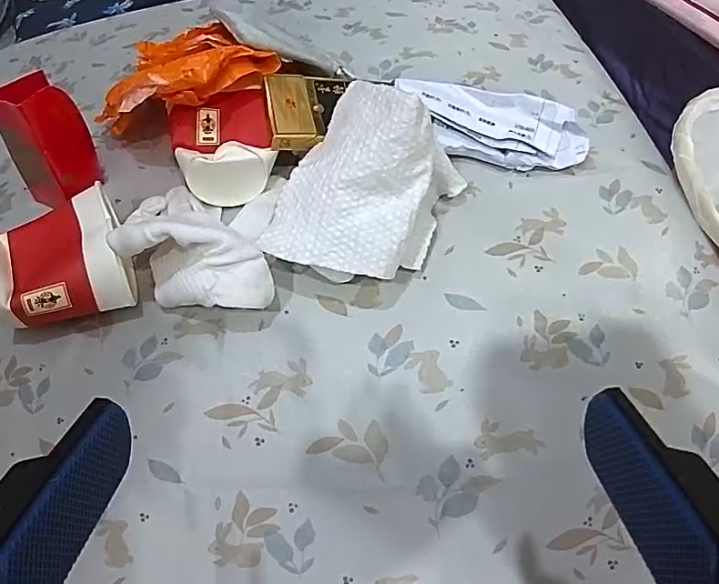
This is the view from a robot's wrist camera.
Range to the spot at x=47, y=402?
About 25.9 centimetres.
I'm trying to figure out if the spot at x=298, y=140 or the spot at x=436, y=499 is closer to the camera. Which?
The spot at x=436, y=499.
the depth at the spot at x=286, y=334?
About 27.5 centimetres.
